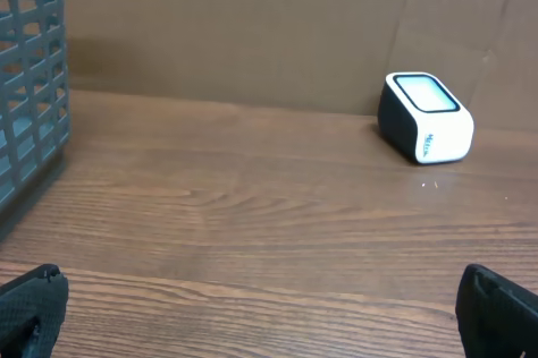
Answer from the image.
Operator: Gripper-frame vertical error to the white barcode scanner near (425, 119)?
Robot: Move 3.5 inches down.
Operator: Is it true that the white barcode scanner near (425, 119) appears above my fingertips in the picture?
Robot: Yes.
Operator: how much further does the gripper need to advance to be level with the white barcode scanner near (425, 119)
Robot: About 14.1 inches, forward only.
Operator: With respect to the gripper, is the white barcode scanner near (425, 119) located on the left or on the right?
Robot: Looks like right.
